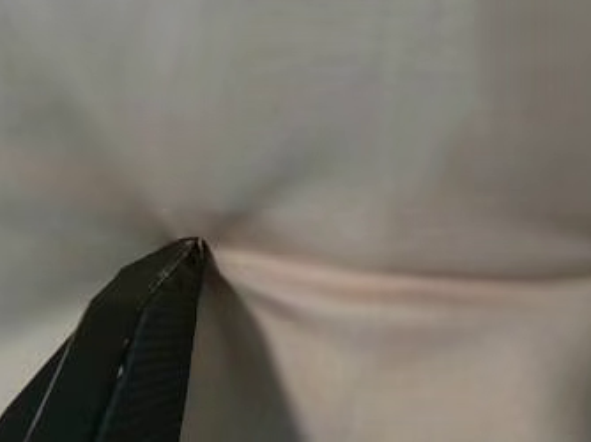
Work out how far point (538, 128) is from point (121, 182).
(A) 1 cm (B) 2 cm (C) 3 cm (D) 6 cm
D
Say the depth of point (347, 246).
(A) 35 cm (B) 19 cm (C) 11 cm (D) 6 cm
C
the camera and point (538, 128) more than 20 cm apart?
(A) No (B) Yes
A
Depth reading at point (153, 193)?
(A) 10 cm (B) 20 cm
A
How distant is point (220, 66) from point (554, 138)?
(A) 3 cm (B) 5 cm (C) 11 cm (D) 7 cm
B
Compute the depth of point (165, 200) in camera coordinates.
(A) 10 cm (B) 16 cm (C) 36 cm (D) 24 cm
A
